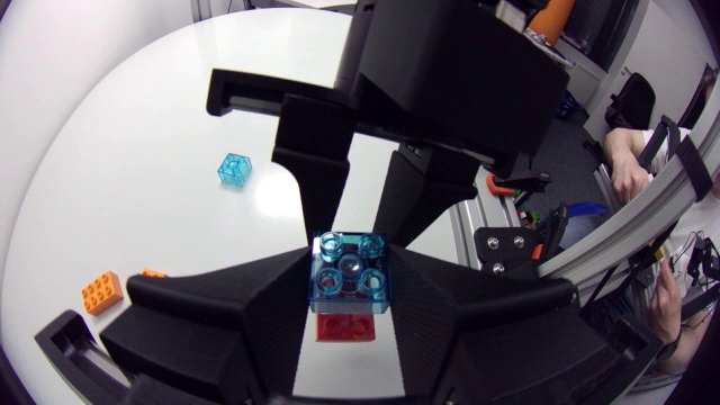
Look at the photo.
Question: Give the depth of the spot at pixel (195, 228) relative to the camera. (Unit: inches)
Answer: 9.9 in

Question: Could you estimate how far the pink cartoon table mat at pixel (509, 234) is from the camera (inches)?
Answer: not visible

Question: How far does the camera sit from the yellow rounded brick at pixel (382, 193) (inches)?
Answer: no yellow rounded brick in view

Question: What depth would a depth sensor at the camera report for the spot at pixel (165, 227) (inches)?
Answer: 9.6 in

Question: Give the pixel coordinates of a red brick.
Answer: (348, 326)

